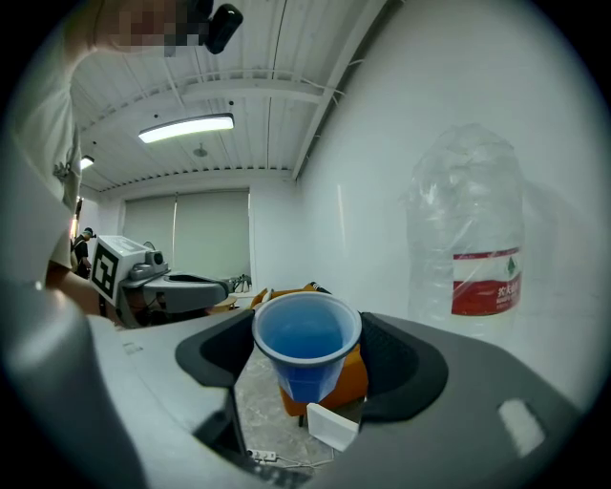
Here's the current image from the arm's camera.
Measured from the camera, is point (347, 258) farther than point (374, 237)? Yes
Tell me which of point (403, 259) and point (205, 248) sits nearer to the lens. point (403, 259)
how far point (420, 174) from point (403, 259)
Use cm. 58.5
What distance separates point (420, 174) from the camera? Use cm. 22.7
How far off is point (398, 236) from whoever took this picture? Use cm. 71.8
